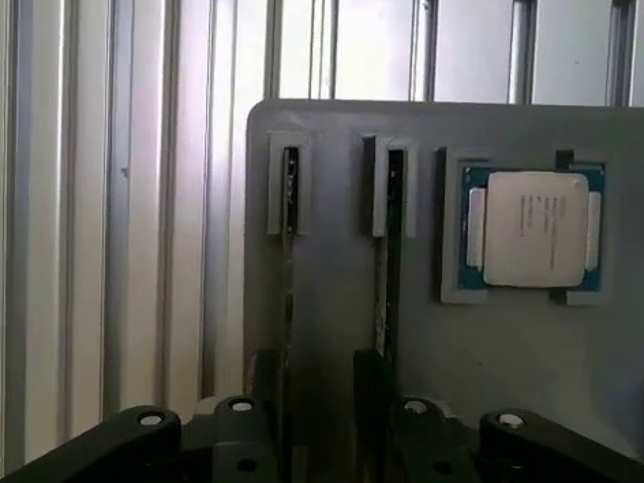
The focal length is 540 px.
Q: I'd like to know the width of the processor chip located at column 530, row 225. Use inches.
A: 1.5 in
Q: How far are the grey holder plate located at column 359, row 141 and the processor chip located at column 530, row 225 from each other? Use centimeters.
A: 6.9 cm
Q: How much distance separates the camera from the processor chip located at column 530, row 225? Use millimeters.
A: 194 mm
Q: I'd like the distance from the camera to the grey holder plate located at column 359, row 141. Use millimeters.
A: 206 mm
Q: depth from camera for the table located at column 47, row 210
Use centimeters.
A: 21.5 cm
